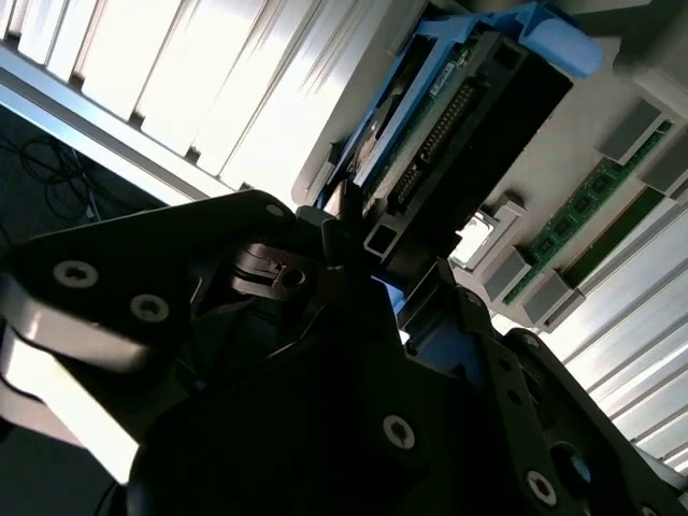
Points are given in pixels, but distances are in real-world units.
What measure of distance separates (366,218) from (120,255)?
0.08 m

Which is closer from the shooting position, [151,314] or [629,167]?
[151,314]

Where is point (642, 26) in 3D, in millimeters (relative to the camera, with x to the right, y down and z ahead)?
(82, -63, 115)

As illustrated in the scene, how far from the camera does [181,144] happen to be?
26.7 centimetres

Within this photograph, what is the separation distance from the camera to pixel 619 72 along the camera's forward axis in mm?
119

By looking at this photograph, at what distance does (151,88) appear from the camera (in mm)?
252

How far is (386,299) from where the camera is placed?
0.10 meters

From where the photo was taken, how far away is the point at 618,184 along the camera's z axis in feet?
0.77

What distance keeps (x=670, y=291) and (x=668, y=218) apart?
2.38 inches

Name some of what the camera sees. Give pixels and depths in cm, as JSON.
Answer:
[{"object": "disk", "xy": [450, 118], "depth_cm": 11.6}]

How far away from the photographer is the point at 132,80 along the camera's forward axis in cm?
25.0

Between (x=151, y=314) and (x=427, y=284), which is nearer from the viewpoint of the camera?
(x=151, y=314)

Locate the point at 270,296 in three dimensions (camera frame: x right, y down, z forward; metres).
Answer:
(-0.020, 0.011, 0.117)

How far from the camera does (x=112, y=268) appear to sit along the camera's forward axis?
74mm

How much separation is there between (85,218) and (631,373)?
1278 millimetres

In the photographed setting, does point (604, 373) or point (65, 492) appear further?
point (65, 492)

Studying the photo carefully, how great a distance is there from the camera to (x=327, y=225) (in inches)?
4.96
